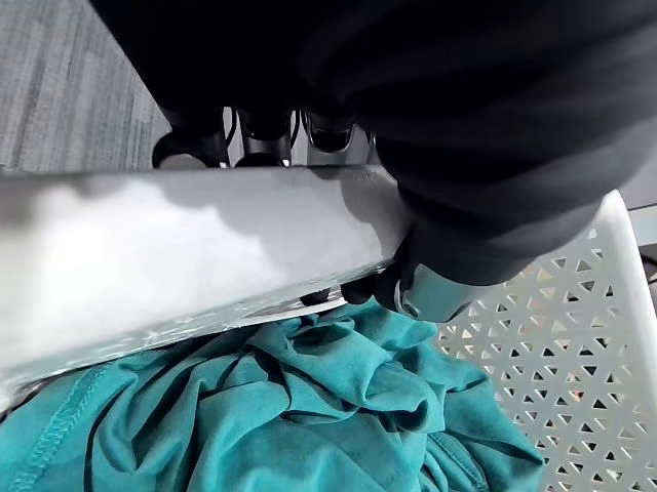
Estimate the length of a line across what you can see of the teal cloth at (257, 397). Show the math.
Real size ≈ 20.4 cm
Opposite edges: (35, 397), (493, 397)
Size in the image = 493 - 35 = 458 px
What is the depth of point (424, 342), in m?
0.182
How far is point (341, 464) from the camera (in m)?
0.118
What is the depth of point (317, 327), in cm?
14.2
